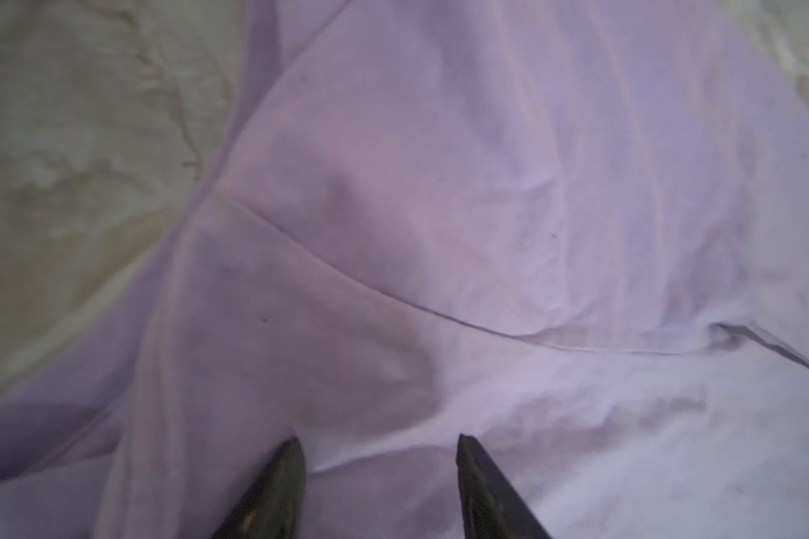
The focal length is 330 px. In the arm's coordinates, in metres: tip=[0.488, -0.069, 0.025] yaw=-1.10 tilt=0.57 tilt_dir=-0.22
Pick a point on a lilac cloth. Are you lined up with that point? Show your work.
Lilac cloth: at (523, 177)
Spot straight below the gripper: (362, 441)
Gap right in the picture ≈ 0.058 m
Gap up in the picture ≈ 0.081 m
Picture right, in the arm's axes = (cos(yaw), sin(yaw)) = (cos(-1.10), sin(-1.10)) = (0.454, -0.891)
Picture up, in the arm's axes = (-sin(yaw), cos(yaw)) = (0.891, 0.454)
Move = gap right × picture right + gap up × picture up = 0.058 × (0.454, -0.891) + 0.081 × (0.891, 0.454) = (0.099, -0.015) m
Target = tip + move = (0.488, -0.069) + (0.099, -0.015) = (0.587, -0.084) m
Length of the move = √(0.099² + (-0.015)²) = 0.100 m
Lined up (within 0.02 m)? 0.100 ≥ 0.02, so no
